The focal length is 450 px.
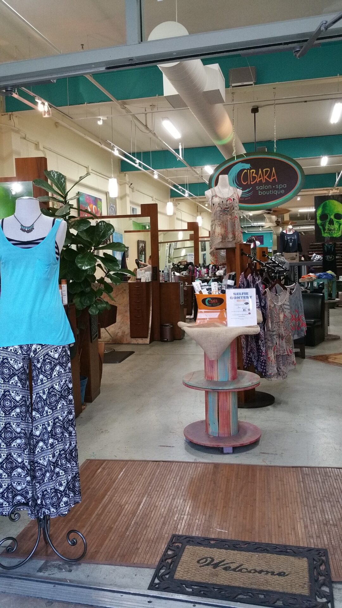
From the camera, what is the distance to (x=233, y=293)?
3223 mm

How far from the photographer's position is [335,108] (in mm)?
8102

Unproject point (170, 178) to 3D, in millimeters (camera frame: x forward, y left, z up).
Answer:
(16891, 18, 4726)

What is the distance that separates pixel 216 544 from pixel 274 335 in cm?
228

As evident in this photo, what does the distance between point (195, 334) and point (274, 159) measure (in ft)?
12.5

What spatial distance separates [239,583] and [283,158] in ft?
17.4

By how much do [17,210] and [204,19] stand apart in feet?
16.8

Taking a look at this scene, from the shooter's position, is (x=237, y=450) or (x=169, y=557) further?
(x=237, y=450)

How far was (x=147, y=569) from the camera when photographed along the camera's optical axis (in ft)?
6.68

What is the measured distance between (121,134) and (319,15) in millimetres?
10671

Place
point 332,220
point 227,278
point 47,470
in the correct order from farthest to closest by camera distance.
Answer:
point 332,220 > point 227,278 > point 47,470

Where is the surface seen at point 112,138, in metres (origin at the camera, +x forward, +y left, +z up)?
(11.37, 1.48, 4.19)

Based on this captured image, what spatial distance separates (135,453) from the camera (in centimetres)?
338

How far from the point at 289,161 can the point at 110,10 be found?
297cm

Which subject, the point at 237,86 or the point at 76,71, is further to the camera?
the point at 237,86

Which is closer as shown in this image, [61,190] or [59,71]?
[59,71]

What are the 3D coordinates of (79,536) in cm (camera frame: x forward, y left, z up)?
(229, 47, -118)

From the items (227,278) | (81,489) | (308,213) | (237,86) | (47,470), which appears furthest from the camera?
(308,213)

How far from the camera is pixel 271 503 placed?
8.47ft

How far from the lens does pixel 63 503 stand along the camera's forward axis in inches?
81.1

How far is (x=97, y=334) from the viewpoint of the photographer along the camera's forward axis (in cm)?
481

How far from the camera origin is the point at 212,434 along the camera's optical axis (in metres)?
3.46

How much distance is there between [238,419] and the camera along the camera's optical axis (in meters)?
4.01
